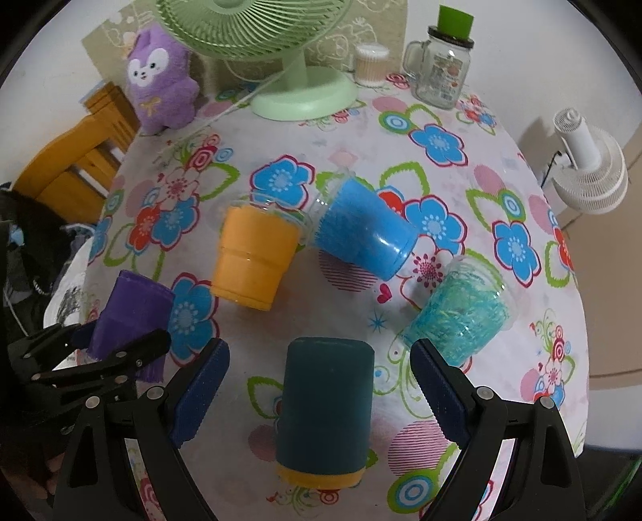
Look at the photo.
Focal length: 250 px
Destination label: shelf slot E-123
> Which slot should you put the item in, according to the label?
Slot E-123
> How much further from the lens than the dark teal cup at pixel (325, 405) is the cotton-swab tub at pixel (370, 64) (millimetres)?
145
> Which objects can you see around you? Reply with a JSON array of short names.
["green fan", "white fan", "purple plush toy", "glass jar with handle", "tub of cotton swabs", "orange cup", "blue cup", "turquoise cup", "purple cup", "dark teal cup", "wooden chair"]
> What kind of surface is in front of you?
It is a table covered with a white cloth printed with colorful flowers.
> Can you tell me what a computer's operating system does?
It manages the computer's hardware and lets other programs run on it.
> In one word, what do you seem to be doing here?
Sorting
